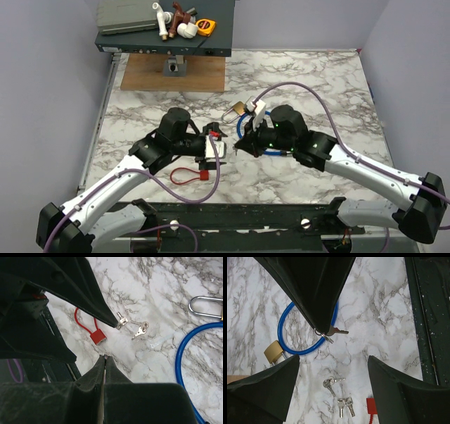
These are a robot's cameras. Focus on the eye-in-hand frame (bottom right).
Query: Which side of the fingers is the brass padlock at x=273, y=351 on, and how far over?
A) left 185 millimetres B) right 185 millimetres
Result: A
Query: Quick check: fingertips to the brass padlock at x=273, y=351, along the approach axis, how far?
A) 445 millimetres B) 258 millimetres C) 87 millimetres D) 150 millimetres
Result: D
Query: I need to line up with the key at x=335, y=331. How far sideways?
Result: right 2 millimetres
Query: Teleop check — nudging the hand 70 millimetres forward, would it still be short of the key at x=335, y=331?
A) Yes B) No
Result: B
